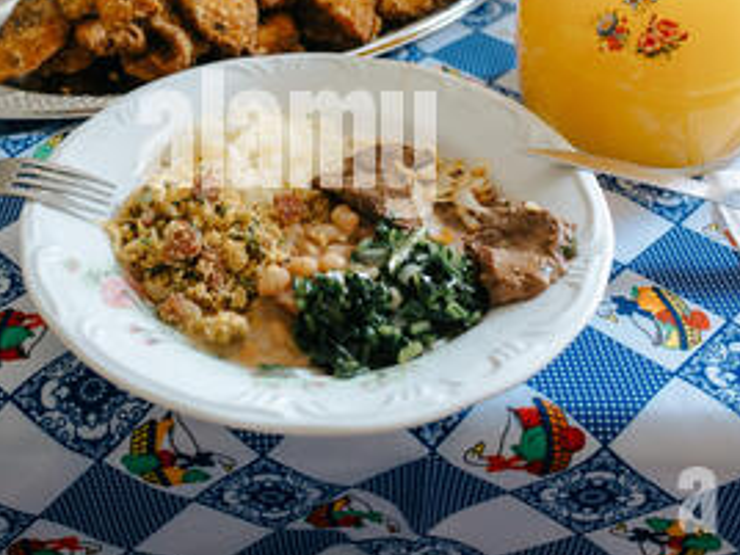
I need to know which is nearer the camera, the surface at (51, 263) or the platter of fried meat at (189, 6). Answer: the surface at (51, 263)
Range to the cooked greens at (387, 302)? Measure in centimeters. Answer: approx. 48.4 centimeters
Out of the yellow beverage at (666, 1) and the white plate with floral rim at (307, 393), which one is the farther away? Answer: the yellow beverage
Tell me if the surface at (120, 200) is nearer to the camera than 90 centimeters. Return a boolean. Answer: true
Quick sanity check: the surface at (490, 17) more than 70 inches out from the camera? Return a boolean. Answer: false
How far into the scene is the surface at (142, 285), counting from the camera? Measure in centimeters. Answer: approx. 51.2 centimeters
